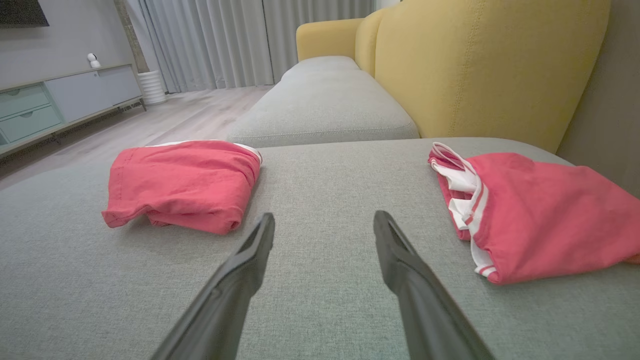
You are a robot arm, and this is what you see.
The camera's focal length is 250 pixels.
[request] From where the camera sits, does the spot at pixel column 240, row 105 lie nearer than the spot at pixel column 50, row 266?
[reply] nope
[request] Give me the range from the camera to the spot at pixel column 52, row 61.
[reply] 2.02 m
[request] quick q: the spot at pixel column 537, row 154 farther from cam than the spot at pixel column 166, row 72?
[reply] nope
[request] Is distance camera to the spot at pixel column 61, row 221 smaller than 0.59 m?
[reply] yep
